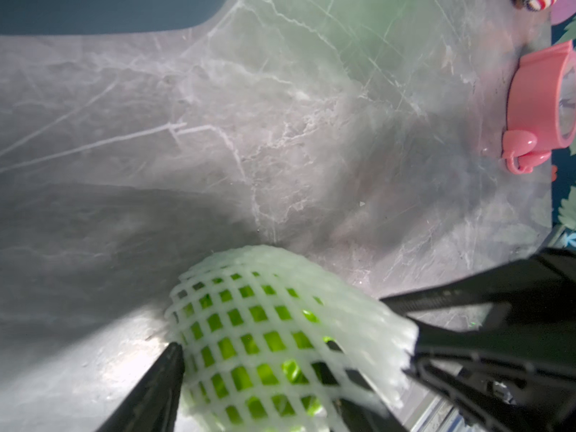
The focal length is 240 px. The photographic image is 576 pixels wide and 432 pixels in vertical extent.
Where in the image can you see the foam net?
[270,337]

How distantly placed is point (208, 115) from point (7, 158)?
0.09 m

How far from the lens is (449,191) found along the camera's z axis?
0.28 meters

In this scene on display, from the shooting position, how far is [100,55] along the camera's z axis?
9.5 cm

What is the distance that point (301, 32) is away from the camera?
15.4cm

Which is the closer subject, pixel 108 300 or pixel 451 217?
pixel 108 300

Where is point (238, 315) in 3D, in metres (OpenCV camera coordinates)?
(-0.018, 0.034, 0.086)

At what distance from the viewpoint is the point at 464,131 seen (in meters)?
0.28

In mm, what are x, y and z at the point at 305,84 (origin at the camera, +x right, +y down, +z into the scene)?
(10, -79, 159)

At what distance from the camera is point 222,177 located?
131mm

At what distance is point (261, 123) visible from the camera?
0.467ft

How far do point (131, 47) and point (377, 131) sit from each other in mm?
173

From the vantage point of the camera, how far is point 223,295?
3.74 inches

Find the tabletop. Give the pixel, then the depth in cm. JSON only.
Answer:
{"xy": [130, 358], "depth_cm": 11.1}

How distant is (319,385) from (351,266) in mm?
134

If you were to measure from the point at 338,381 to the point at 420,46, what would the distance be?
259 millimetres

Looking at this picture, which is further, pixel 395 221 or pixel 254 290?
pixel 395 221

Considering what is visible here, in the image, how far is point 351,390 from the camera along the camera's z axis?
0.211 feet

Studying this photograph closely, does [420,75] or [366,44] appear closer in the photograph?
[366,44]
